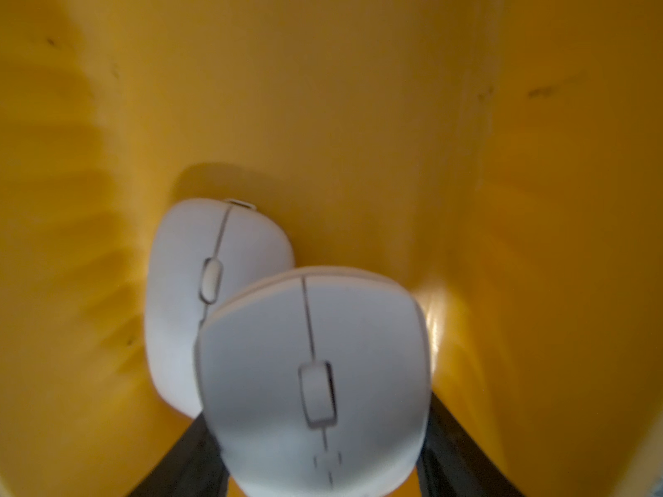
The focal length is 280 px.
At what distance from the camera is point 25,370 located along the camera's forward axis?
0.093 m

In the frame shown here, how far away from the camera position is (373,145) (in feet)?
0.326

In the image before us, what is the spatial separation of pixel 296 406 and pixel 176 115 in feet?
0.328

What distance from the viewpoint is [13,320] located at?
0.089 metres

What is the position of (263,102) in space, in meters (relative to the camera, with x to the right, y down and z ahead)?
(-0.024, -0.048, 0.096)

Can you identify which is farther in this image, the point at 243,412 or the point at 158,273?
the point at 158,273

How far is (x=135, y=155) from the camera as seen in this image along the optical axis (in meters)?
0.107

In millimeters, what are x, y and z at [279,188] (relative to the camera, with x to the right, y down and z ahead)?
(-20, -22, 108)

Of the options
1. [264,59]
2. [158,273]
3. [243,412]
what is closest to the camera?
[243,412]

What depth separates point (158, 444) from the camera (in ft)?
0.430

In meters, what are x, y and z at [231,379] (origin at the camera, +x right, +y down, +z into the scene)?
(-0.025, 0.030, 0.069)

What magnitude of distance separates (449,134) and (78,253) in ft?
0.470

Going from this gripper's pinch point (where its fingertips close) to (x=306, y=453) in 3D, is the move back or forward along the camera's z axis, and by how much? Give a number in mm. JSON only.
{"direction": "back", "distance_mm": 25}

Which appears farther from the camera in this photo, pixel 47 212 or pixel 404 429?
pixel 47 212

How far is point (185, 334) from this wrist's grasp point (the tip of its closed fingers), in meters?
0.065

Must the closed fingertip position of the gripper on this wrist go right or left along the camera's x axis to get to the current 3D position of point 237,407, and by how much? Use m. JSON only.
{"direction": "left", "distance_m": 0.023}

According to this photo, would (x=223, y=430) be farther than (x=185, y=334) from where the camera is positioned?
No

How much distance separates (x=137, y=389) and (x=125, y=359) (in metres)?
0.015

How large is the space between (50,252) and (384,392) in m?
0.119

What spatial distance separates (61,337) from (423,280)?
0.142m

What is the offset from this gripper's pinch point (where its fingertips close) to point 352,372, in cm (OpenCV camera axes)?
(0.6, -2.0, -2.7)

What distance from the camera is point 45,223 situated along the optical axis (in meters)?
0.093

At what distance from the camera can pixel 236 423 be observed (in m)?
0.069

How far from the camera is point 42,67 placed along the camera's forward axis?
8.8 cm

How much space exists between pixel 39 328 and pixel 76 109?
7.3 cm

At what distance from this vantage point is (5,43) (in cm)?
8.1

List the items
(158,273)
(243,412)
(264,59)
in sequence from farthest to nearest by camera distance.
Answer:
(158,273) → (264,59) → (243,412)
